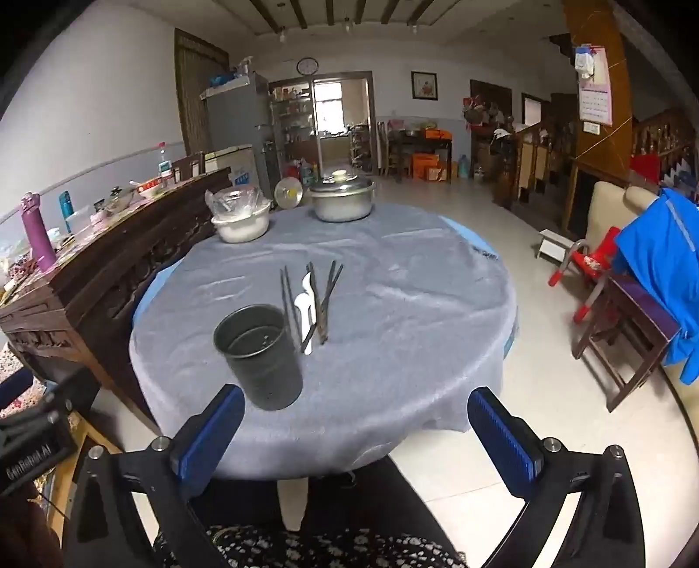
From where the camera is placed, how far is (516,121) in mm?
3669

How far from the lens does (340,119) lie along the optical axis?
13.507ft

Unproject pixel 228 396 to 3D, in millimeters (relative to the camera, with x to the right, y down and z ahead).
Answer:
(-51, 35, 96)

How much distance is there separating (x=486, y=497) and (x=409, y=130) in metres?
4.511

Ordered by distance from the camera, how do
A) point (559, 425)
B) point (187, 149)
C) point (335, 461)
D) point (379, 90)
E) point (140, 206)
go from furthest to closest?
point (379, 90) → point (187, 149) → point (559, 425) → point (140, 206) → point (335, 461)

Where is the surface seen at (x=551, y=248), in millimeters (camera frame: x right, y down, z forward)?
(1513, -454, 1609)

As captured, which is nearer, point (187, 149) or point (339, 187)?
point (339, 187)

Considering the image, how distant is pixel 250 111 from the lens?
2.283 metres

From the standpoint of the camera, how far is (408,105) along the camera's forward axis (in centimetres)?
368.0

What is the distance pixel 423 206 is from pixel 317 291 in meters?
2.700

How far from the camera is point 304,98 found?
11.824 feet

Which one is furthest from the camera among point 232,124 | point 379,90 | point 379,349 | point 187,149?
point 379,90

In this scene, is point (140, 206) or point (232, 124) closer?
point (140, 206)

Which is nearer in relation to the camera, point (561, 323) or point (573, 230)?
point (561, 323)

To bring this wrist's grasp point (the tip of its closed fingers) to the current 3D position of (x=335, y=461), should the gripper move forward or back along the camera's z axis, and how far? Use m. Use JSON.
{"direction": "forward", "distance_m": 0.146}

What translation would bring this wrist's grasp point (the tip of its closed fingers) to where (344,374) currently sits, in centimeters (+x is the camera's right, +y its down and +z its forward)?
(-1.4, 4.8, 20.7)

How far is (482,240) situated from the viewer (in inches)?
24.76

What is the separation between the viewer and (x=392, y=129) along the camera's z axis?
3.832 meters

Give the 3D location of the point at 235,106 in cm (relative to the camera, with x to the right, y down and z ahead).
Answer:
(-136.9, -232.5, 221.4)

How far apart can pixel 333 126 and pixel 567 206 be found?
4.256 metres

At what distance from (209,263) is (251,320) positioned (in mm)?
439

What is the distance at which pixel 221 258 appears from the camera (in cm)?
64.1

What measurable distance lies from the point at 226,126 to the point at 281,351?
10.953ft

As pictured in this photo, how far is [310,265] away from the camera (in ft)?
1.825

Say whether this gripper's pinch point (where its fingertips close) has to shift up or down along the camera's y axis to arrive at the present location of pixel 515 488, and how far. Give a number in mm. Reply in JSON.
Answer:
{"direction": "down", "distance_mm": 19}

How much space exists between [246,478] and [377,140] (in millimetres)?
5078

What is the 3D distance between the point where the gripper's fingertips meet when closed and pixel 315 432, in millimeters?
183
